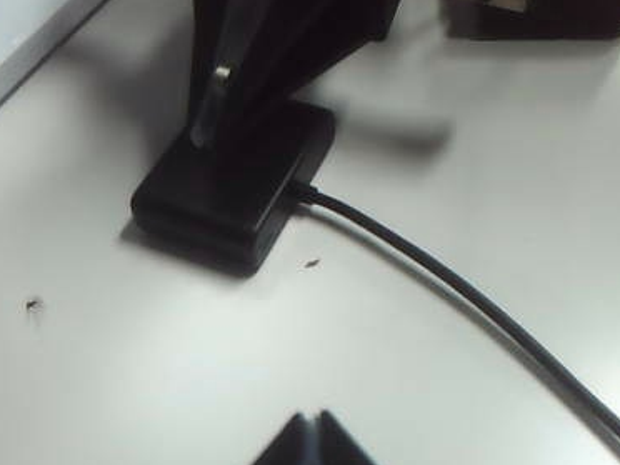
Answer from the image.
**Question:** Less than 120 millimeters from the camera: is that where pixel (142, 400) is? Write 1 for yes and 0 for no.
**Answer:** 0

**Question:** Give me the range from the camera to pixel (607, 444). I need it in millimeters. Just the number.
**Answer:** 228

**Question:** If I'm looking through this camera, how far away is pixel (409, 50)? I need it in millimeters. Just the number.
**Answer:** 335

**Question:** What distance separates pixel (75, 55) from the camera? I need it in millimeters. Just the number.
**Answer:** 343

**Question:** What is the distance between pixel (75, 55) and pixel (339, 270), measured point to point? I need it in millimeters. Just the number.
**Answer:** 166

